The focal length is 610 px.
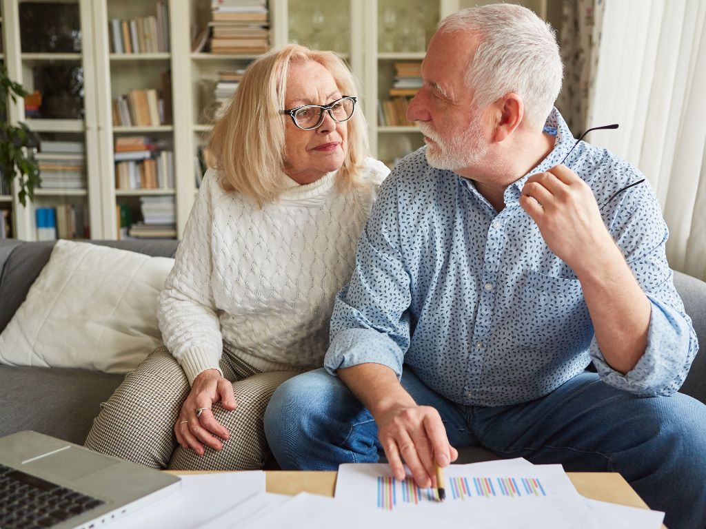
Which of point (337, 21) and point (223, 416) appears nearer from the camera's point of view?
point (223, 416)

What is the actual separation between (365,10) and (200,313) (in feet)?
7.75

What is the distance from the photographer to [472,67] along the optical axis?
103 centimetres

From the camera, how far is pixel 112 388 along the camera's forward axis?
1.51m

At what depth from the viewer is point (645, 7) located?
80.4 inches

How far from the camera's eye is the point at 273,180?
1.35m

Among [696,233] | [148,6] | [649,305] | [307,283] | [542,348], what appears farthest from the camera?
[148,6]

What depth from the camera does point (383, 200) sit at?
120cm

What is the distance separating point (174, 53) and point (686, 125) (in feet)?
8.19

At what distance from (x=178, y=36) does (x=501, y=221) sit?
2.64 meters

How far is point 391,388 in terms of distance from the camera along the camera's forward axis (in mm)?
949

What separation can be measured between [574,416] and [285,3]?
9.03 ft

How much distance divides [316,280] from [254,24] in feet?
7.55

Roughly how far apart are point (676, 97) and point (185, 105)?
7.82 feet

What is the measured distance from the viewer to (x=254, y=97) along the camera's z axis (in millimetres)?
1345

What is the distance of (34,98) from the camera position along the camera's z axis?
3.28 meters

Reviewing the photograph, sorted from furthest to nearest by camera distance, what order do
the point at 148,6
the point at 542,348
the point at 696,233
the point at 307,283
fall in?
1. the point at 148,6
2. the point at 696,233
3. the point at 307,283
4. the point at 542,348

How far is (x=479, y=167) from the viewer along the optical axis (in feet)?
3.55

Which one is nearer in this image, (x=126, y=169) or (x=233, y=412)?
(x=233, y=412)

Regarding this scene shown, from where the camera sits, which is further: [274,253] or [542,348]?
[274,253]

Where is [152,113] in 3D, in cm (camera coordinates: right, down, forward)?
(-108, -82, 329)

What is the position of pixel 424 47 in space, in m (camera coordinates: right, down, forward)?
(0.39, -1.17, 3.29)

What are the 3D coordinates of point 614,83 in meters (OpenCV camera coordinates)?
(0.96, -0.67, 2.24)
